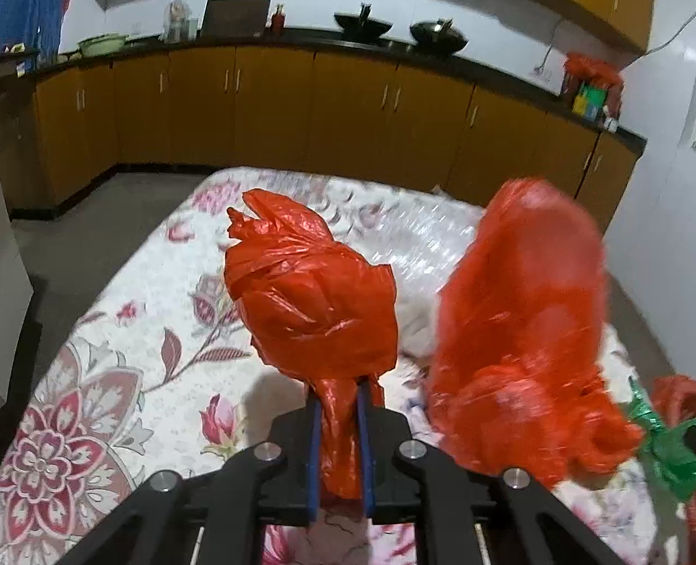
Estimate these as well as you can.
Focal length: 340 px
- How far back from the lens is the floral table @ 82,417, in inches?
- 6.1 inches.
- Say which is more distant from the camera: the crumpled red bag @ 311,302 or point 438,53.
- Point 438,53.
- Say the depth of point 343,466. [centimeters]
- 9.7 centimeters.
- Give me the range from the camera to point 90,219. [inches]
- 47.4 inches.
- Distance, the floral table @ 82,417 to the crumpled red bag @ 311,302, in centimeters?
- 18.3 centimeters.
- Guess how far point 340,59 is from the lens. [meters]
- 1.297 meters.
